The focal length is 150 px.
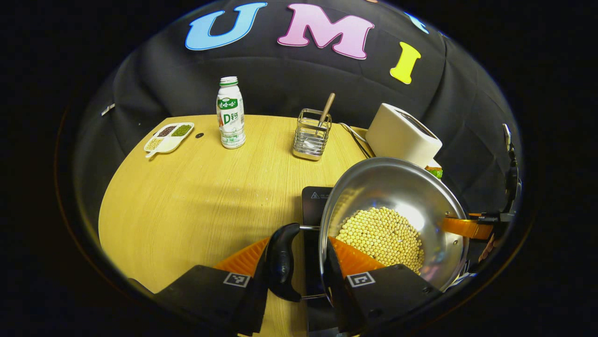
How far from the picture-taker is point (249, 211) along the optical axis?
0.245 meters

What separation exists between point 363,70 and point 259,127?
0.509 m

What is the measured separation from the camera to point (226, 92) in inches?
9.67

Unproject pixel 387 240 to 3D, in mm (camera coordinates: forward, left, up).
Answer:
(178, -138, -120)

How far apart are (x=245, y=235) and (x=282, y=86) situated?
578 mm

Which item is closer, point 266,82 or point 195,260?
point 195,260

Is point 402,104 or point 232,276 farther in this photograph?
point 402,104

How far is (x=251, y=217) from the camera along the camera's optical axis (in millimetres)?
238

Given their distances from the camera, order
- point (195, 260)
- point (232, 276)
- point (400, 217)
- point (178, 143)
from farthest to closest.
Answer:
point (178, 143) > point (400, 217) > point (195, 260) > point (232, 276)

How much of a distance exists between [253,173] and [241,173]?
1.07 inches

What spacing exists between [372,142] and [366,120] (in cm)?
31.6

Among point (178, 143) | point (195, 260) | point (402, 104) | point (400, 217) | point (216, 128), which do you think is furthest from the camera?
point (402, 104)

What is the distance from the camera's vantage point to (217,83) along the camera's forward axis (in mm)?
437

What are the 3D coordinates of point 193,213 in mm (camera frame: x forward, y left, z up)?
(218, 194, -88)

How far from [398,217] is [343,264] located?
191mm

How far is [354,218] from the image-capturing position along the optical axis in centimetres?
20.2

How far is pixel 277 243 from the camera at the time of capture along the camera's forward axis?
0.117 metres

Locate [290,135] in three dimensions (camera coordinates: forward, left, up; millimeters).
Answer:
(438, 22, 124)

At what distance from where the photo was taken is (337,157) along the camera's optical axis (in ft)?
1.258

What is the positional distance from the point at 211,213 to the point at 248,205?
7.2 cm

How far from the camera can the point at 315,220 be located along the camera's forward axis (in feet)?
0.632

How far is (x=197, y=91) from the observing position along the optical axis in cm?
43.3
